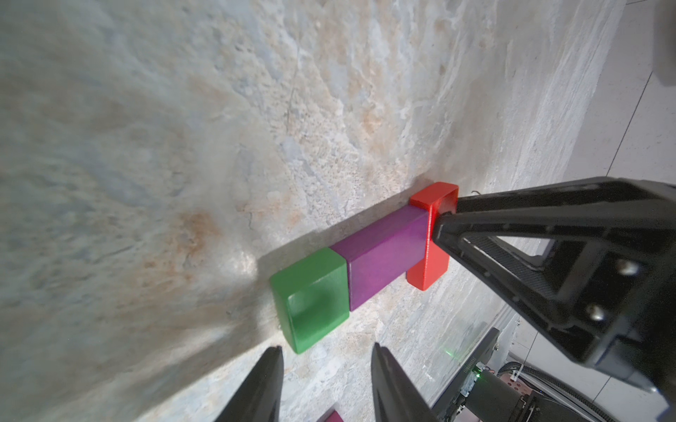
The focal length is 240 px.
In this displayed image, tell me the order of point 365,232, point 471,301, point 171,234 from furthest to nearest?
1. point 471,301
2. point 365,232
3. point 171,234

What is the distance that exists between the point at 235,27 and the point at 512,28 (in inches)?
6.81

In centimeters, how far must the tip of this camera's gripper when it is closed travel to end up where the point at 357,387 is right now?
9.3

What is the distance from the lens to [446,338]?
0.867ft

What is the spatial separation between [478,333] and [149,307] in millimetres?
436

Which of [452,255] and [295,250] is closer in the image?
[295,250]

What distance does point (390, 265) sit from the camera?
11.3cm

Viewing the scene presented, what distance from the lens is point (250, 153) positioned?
7.2 centimetres

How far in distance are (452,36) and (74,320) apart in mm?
171

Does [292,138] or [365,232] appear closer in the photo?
[292,138]

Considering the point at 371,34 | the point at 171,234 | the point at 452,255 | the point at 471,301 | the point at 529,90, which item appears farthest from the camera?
the point at 471,301

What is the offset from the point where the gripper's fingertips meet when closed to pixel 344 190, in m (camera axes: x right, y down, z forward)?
(0.007, -0.062, 0.005)

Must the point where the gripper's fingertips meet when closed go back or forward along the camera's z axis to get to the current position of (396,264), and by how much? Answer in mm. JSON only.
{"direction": "forward", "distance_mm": 21}

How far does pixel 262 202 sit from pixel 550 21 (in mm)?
247

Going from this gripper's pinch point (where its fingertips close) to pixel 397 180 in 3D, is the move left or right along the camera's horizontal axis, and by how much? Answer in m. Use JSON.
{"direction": "right", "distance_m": 0.035}

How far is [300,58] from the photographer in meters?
0.072

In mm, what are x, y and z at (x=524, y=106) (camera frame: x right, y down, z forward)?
(162, -89, 195)

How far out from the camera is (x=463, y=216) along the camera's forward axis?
12.2 centimetres

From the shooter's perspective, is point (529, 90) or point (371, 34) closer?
point (371, 34)

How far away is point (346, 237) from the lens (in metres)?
0.109

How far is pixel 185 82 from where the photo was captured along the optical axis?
57mm

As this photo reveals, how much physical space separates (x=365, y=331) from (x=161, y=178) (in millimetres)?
134

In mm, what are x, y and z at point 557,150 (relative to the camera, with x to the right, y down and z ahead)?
(298, -86, 307)

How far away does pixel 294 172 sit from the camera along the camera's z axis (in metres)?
0.083

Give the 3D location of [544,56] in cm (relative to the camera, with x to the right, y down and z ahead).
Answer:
(17.1, -12.3, 18.7)

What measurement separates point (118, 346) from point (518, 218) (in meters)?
0.155

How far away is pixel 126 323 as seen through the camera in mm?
66
